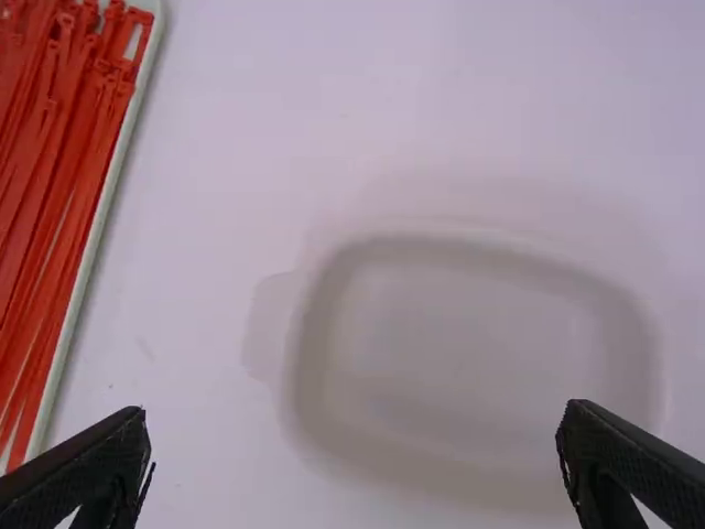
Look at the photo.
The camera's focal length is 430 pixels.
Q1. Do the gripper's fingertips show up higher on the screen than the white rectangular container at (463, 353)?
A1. No.

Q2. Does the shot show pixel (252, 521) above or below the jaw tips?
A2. Below.

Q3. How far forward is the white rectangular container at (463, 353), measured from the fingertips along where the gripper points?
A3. ~14.1cm.

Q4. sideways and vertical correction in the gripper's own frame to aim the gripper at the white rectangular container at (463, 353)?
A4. 6.4cm to the right and 8.5cm down.

